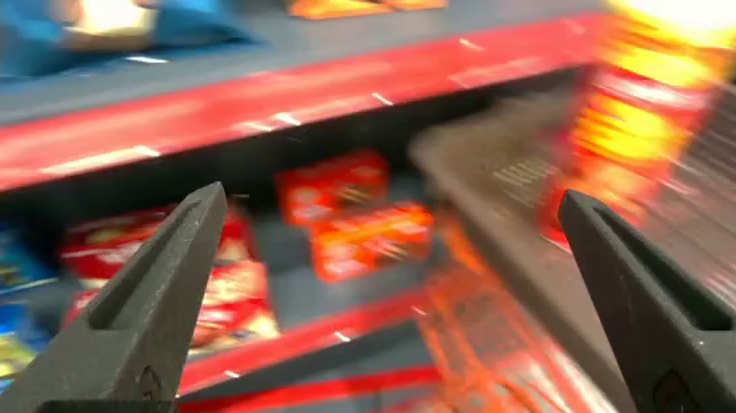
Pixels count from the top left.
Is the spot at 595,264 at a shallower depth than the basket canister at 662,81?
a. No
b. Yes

b

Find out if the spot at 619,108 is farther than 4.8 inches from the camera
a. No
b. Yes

b

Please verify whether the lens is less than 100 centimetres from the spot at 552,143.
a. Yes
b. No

a

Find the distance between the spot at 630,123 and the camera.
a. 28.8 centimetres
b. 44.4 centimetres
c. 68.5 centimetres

a

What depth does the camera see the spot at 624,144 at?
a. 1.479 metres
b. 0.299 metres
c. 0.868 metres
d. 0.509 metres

b

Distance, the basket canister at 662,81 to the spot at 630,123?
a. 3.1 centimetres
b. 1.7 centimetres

a

